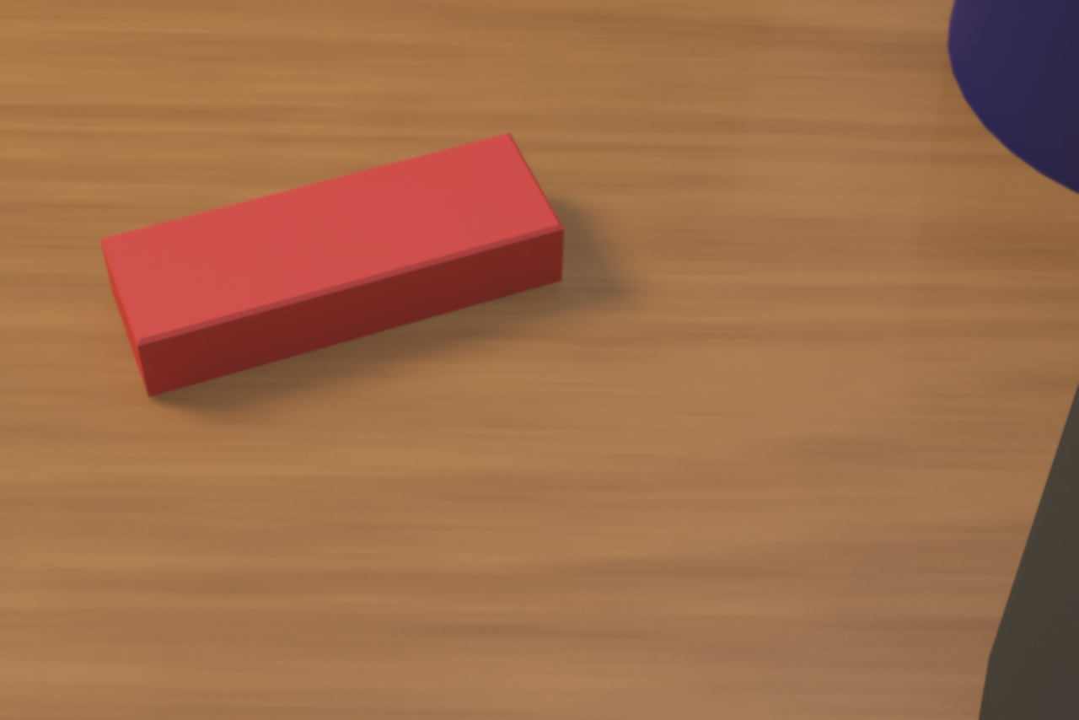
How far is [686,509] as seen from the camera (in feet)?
1.123

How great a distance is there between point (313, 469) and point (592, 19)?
0.138m

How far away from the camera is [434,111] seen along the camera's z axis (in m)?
0.409

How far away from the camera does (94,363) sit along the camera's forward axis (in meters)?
0.361

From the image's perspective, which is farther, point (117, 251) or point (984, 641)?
point (117, 251)

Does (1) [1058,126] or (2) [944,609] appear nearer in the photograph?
(2) [944,609]

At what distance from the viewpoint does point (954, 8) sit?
42.3 centimetres

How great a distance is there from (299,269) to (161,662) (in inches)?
3.11

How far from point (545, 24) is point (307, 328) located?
10.9cm

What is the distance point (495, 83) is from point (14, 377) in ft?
0.405

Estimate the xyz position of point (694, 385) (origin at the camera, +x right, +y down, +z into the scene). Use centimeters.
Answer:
(2.9, 0.5, 36.1)

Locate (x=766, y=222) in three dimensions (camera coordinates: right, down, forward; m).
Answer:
(0.047, -0.028, 0.389)

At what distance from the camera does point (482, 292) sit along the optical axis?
370 millimetres

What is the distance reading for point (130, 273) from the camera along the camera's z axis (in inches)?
13.95

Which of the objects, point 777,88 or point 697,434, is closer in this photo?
point 697,434

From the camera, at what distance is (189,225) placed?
36.3 cm

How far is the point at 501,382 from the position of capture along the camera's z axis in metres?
0.360
